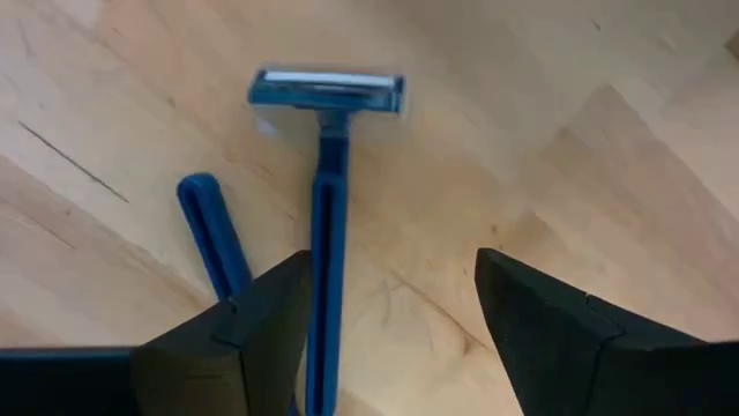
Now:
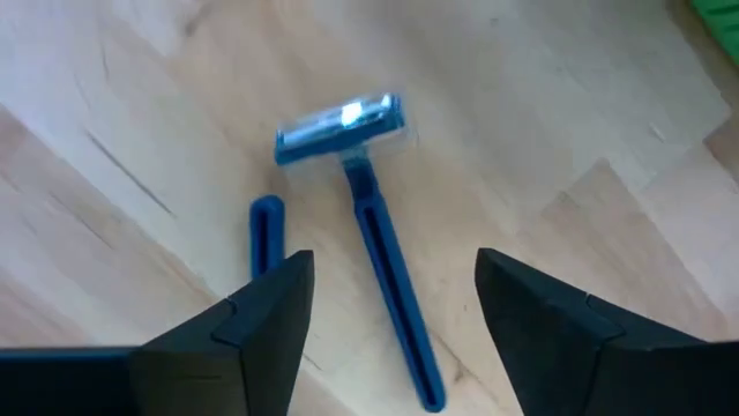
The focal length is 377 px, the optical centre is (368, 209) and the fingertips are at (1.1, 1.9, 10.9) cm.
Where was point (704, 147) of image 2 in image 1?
[726, 51]
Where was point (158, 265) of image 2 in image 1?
[122, 258]
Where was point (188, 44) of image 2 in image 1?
[113, 10]
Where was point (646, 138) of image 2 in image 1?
[655, 52]
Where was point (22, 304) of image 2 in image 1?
out of view
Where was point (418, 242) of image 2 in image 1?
[401, 204]
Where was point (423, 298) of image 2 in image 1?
[416, 266]
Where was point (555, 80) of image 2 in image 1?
out of view
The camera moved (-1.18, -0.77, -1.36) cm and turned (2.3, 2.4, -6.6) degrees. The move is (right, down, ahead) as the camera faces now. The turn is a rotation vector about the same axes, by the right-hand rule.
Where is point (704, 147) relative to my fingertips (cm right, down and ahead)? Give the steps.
In image 1: (726, 51)
Lens distortion: small
Corrected for the turn = (726, 51) rotated by (-2.3, -2.4, 6.6) degrees = (707, 113)
Disparity in y = 113 - 147 = -34 px
Pixels from centre = 113 - 209 = -96 px
Depth = (focal length * move down - pixels from centre * move ahead) / disparity = (377 * (-0.77) - (-96) * (-1.36)) / (-34) = (-290.29 - 130.56) / (-34) = -420.85 / (-34) = 12.4 cm
Right of the camera ≈ 11.2 cm
Down from the camera ≈ -2.1 cm
Offset = (right, down, depth) - fingertips = (11.2, -2.1, 12.4) - (1.1, 1.9, 10.9) = (10.1, -4.0, 1.5) cm
Would the fingertips close on that exact spot? no
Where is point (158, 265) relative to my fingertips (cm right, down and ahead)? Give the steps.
In image 1: (122, 258)
Lens distortion: small
Corrected for the turn = (122, 258) rotated by (-2.3, -2.4, 6.6) degrees = (93, 245)
Disparity in x = 93 - 158 = -65 px
Pixels from centre = 93 - 368 = -275 px
Depth = (focal length * move right - pixels from centre * move ahead) / disparity = (377 * (-1.18) - (-275) * (-1.36)) / (-65) = (-444.86 - 374) / (-65) = -818.86 / (-65) = 12.6 cm
Right of the camera = (x - centre x) * depth / focal length = (158 - 368) * 12.6 / 377 = -7.0 cm
Down from the camera = (y - centre y) * depth / focal length = (265 - 209) * 12.6 / 377 = 1.9 cm
Offset = (right, down, depth) - fingertips = (-7.0, 1.9, 12.6) - (1.1, 1.9, 10.9) = (-8.1, 0.0, 1.7) cm
Would the fingertips close on that exact spot? no
